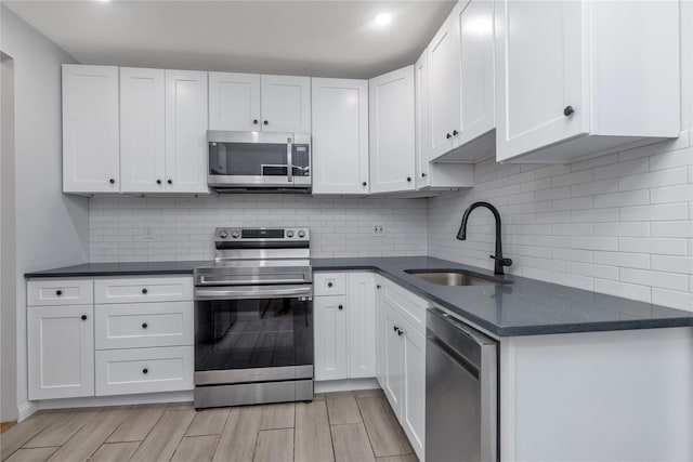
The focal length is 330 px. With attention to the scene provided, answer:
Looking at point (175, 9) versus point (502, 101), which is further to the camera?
point (175, 9)

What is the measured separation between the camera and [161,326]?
226cm

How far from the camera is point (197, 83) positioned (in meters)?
2.50

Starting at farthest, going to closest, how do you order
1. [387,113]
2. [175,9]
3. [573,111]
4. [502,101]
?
[387,113]
[175,9]
[502,101]
[573,111]

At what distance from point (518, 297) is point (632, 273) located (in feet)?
1.31

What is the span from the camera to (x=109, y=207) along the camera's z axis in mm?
2754

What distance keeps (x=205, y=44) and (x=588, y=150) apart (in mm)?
2392

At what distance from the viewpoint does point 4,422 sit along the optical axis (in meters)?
2.03

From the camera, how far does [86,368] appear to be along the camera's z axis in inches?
86.4

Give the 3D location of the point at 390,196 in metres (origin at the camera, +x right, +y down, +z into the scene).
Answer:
(0.39, -0.31, 2.95)

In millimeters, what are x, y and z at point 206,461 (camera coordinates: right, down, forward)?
(-719, 1182, 1716)

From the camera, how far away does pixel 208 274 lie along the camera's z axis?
2221 millimetres

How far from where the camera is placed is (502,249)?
2.01 meters

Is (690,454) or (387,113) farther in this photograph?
(387,113)

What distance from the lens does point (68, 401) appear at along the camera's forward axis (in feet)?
7.36

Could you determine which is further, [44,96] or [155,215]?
[155,215]

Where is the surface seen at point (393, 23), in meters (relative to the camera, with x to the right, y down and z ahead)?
(0.29, -1.30, 2.09)

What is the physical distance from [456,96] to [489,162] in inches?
21.9

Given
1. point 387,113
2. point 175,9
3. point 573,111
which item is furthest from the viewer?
point 387,113

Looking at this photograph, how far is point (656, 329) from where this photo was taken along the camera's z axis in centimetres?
100

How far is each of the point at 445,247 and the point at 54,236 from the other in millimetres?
2891

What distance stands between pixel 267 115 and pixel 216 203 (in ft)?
2.86

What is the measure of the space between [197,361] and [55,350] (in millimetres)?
898
